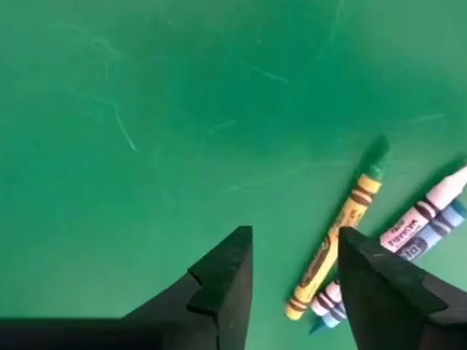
### Which direction, left or right, would a camera pan that heads away from the yellow-green crayon at pixel (321, 258)?
left

### Pulling a string tight with the yellow-green crayon at pixel (321, 258) as the anchor and the white-tipped crayon at pixel (432, 209) as the far end, which way does it stretch in the image, left or right?
right

